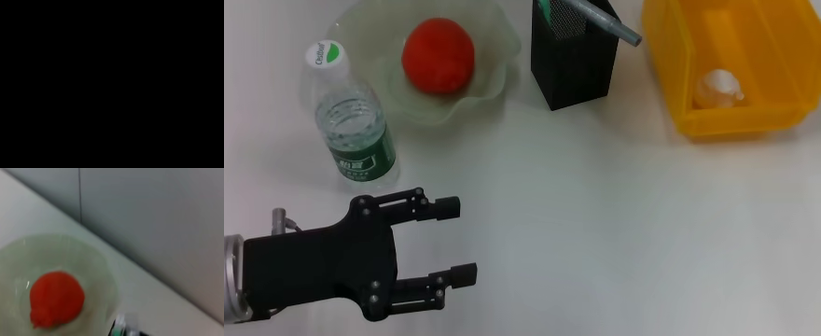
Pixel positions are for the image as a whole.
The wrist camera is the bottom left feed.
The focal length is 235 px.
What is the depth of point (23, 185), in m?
0.620
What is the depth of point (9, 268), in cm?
41.2
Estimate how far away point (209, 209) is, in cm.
32.3
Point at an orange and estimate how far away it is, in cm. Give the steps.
Location: (56, 298)
Edge pixels: (56, 271), (58, 325)
Size in the image = √((58 − 56)² + (325 − 271)²) = 54 px
Physical size ≈ 7.9 cm
Distance from the camera = focal length × physical size / size in the image = 235 × 7.9 / 54 = 34.4 cm
